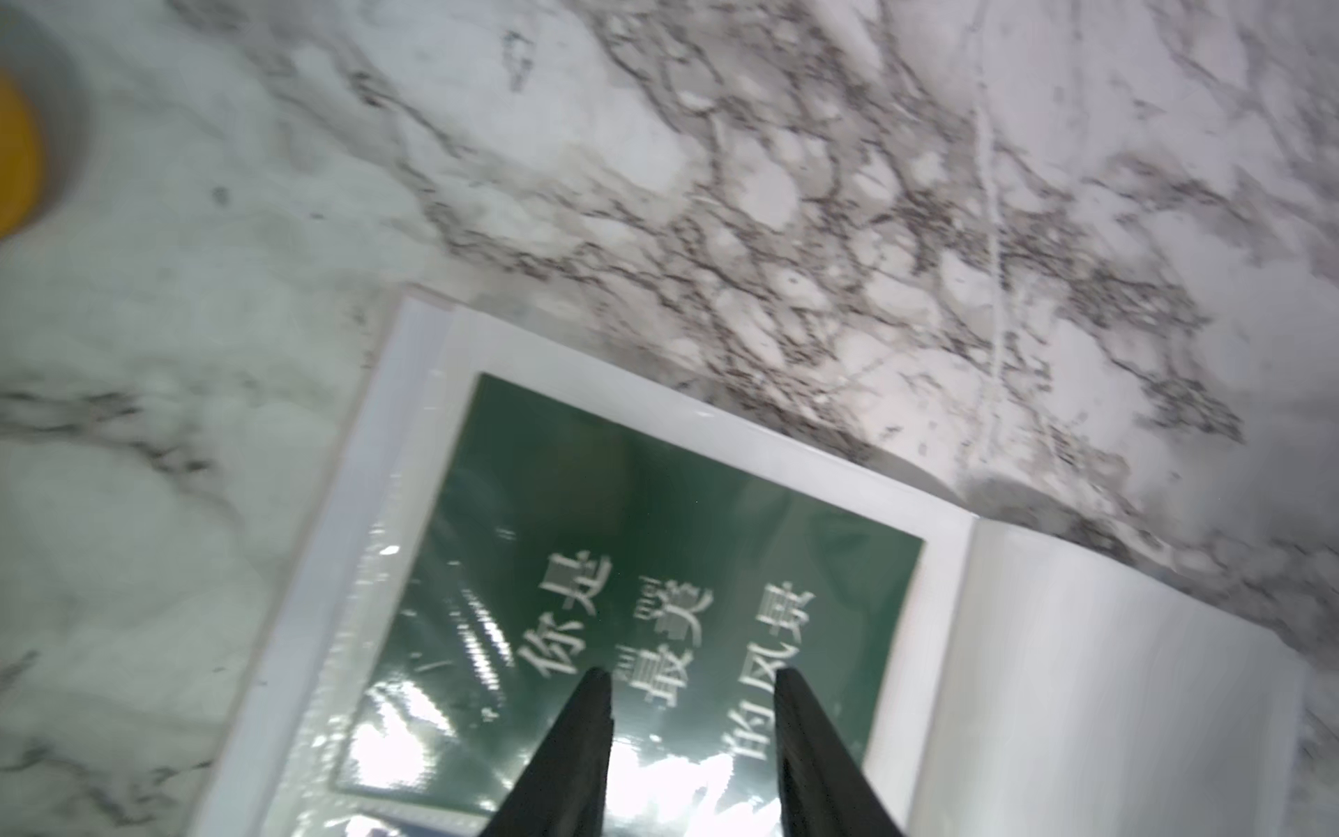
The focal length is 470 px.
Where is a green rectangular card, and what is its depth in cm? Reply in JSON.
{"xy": [607, 550], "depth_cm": 12.6}
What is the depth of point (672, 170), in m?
0.144
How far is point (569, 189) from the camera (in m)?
0.135
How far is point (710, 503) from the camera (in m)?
0.134
